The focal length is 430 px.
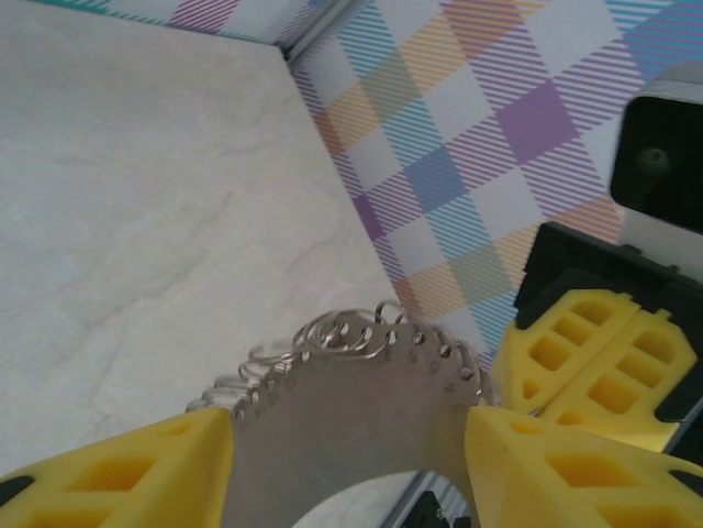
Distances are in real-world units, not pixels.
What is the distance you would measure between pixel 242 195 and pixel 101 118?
0.588 feet

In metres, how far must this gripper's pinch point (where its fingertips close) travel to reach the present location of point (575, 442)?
0.044

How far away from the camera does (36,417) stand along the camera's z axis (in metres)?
0.333

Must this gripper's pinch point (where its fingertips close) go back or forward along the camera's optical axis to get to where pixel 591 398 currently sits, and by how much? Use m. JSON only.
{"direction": "forward", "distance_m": 0.028}

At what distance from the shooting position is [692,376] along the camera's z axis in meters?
0.116

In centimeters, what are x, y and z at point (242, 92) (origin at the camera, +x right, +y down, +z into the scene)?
(-15.3, -25.7, 63.9)

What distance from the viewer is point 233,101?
62.1 centimetres

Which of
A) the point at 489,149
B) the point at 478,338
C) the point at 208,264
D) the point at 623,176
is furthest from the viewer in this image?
the point at 478,338

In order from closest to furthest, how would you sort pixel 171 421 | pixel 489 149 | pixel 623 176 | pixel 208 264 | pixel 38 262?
1. pixel 171 421
2. pixel 623 176
3. pixel 38 262
4. pixel 208 264
5. pixel 489 149

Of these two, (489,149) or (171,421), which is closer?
(171,421)

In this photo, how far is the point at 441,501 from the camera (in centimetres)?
61.4

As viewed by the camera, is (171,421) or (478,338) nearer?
(171,421)

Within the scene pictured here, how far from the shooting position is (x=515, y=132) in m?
0.637

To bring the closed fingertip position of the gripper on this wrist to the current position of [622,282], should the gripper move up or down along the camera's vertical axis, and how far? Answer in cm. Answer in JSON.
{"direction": "up", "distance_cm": 2.9}

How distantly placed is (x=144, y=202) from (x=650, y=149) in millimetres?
455

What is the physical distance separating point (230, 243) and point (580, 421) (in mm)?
464

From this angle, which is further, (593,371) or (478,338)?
(478,338)

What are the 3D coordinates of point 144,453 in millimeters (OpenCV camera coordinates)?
(-33, 31, 71)

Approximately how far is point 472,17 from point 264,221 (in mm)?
428

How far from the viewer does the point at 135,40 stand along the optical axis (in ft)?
1.743

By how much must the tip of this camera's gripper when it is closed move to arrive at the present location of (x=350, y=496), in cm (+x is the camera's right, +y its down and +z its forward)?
(0.6, 24.5, 42.8)

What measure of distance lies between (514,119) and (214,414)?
0.660 metres

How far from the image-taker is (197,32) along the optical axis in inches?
24.84

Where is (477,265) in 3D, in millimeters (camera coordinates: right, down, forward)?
(222, 0, 726)

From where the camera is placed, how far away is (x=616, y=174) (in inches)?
5.69

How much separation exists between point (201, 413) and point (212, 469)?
11mm

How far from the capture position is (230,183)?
560 millimetres
